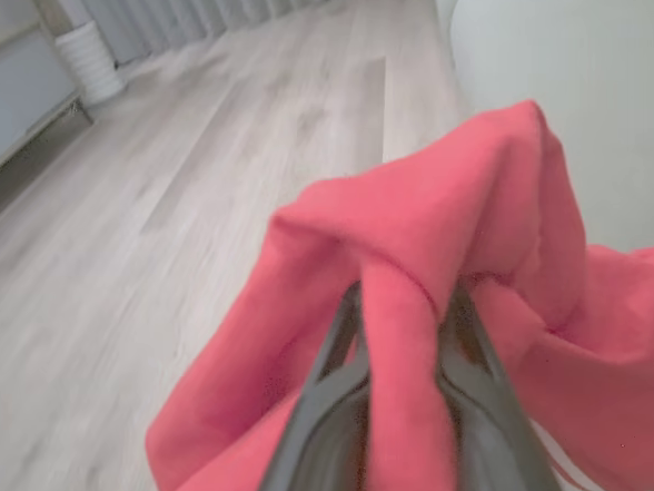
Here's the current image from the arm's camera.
(1) Point column 101, row 403 is it farther from camera than point column 287, row 60? True or false?
Solution: false
(2) By what amount is point column 85, row 141 deeper than point column 141, row 249 in m? Roughly is fine.
Solution: 1.1m behind.
(3) How far into the scene is point column 637, row 205, counting from the camera in m? Roughly is fine.
Solution: Estimated at 0.5m.
(4) From this vantage point, how far off is point column 19, row 277 in m? Roughly is fine.
Solution: About 1.7m.
(5) Kindly provide the distance between point column 101, row 403 and point column 287, row 60. Give it in m. Roughly is fine.
Solution: I'd say 1.9m.
